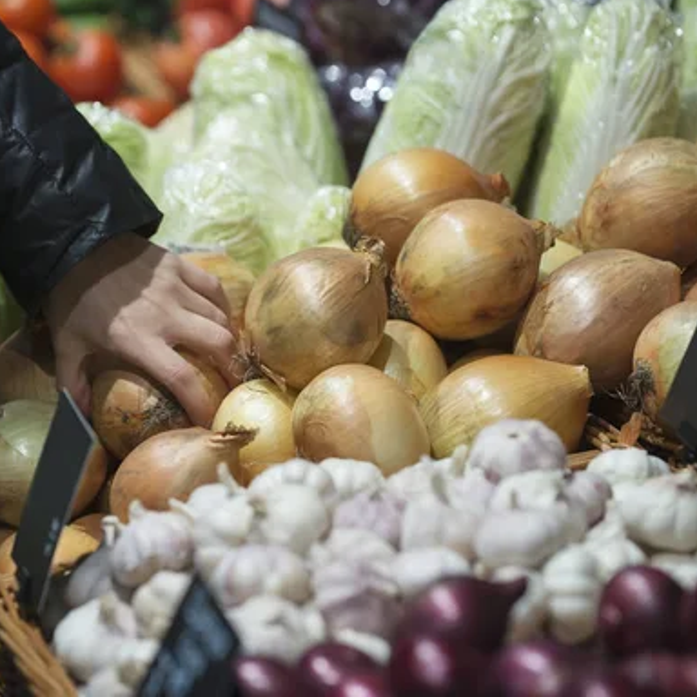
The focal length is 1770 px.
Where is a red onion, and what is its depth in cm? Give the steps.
Pixel: (463, 612)
Edges: (402, 621), (518, 599)
Size in the image = sqrt((518 - 402)^2 + (621 - 599)^2) = 118 px
Real size: about 5.1 cm
Depth = focal length * real size / size in the image = 1770 * 5.1 / 118 = 76.5 cm
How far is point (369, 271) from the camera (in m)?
1.01
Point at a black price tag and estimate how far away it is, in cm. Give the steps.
Pixel: (51, 501)
Edges: (24, 607), (73, 400)
Size in the image = sqrt((73 - 24)^2 + (607 - 400)^2) = 213 px
Real size: about 10.3 cm
Depth = focal length * real size / size in the image = 1770 * 10.3 / 213 = 85.6 cm
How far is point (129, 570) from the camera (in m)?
0.83
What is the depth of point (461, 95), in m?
1.29
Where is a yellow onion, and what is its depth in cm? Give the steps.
Pixel: (507, 400)
Edges: (422, 411), (590, 389)
Size in the image = sqrt((590 - 422)^2 + (411 - 389)^2) = 169 px
Real size: about 9.4 cm
Depth = focal length * real size / size in the image = 1770 * 9.4 / 169 = 98.4 cm
